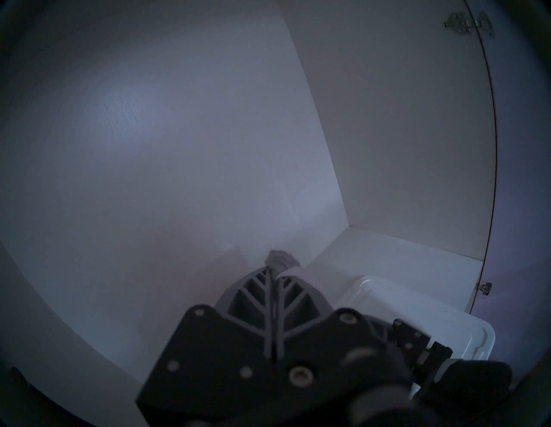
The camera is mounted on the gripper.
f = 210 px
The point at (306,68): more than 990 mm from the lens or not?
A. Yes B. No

B. No

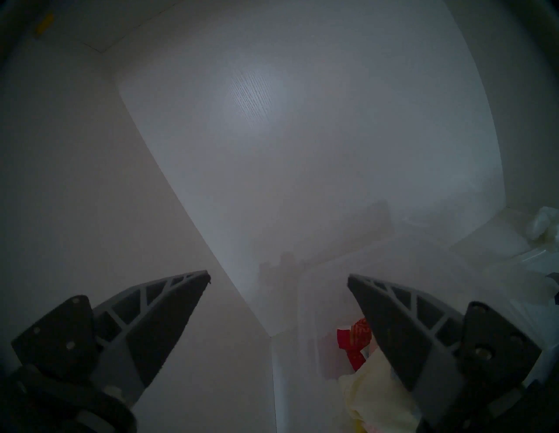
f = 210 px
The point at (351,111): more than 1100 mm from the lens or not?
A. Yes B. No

B. No

